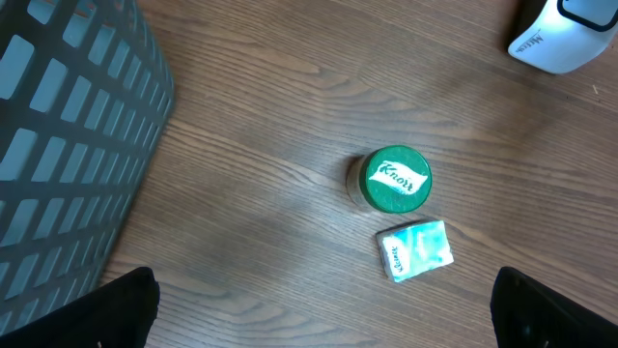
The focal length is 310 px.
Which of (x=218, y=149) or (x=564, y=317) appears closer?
(x=564, y=317)

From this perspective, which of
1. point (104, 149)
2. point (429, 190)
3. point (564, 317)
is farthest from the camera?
point (429, 190)

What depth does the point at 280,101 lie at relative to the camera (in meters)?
0.38

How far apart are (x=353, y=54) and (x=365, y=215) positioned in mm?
199

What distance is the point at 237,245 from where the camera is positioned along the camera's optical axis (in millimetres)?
360

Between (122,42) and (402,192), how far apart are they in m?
0.25

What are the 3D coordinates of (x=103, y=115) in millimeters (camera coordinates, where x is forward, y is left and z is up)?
(208, 138, 40)

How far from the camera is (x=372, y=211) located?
37.6 centimetres

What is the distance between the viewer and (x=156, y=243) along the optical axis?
0.35 m

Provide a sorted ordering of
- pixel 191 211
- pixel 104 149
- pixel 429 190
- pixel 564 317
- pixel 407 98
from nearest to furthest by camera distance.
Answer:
pixel 564 317 → pixel 104 149 → pixel 429 190 → pixel 191 211 → pixel 407 98

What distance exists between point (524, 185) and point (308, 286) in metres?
0.30

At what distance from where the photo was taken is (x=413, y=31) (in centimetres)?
40.0

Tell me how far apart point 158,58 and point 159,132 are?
84mm

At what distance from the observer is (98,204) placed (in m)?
0.25

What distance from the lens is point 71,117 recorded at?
177 millimetres

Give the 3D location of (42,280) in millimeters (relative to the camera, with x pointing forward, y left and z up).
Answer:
(208, 179, -71)

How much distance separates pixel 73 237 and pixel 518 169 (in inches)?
18.71

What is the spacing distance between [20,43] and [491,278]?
1.532 feet

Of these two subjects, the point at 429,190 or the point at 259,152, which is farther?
the point at 259,152

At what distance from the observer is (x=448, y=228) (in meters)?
0.39

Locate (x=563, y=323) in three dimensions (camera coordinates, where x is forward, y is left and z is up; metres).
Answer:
(0.066, -0.054, -0.032)

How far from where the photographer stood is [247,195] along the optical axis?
0.36 meters

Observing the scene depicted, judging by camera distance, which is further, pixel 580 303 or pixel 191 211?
pixel 580 303
